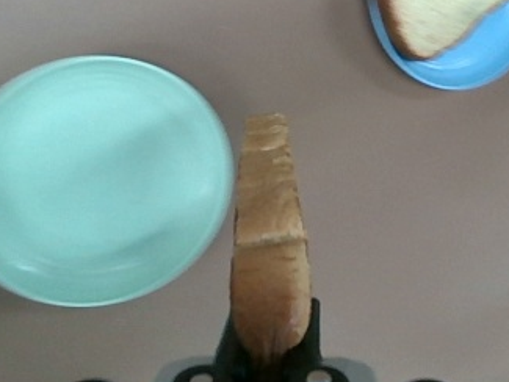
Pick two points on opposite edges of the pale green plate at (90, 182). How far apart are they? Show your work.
Actual span ~ 19.8 cm
Opposite edges: (90, 57), (90, 304)
Span in pixels = 304 - 57 = 247 px
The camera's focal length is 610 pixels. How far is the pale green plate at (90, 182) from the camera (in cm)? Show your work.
Depth = focal length * actual span / span in pixels = 610 * 19.8 / 247 = 48.9 cm
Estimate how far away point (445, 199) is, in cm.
63.1
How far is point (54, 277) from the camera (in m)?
0.471
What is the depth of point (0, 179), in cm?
44.6
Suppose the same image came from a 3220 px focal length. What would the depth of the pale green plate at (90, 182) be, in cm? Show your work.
Depth = focal length * actual span / span in pixels = 3220 * 19.8 / 247 = 258.1 cm
